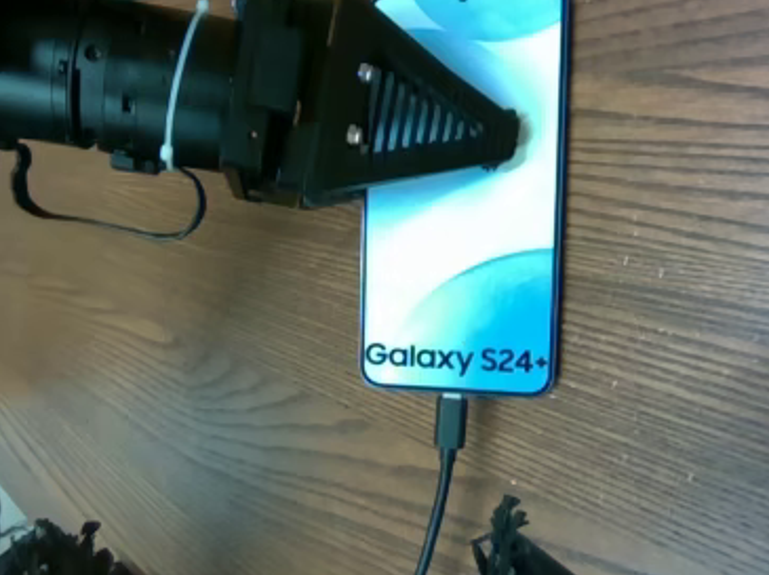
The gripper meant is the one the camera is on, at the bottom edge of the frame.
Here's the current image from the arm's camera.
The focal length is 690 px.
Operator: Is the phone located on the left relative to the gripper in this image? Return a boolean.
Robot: false
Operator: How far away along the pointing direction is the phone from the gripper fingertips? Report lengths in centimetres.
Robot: Roughly 19.5 centimeters ahead of the tips.
